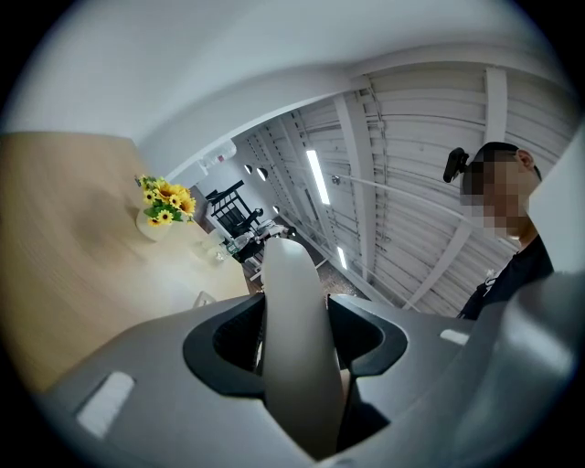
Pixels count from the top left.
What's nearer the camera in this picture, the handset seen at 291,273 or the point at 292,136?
the handset seen at 291,273
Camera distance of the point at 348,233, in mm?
4205 millimeters
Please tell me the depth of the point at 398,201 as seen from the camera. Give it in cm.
196.2 centimeters
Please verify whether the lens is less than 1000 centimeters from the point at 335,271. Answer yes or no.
yes
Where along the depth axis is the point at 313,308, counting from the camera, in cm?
8.4 centimeters
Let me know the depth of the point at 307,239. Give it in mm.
5913 millimeters
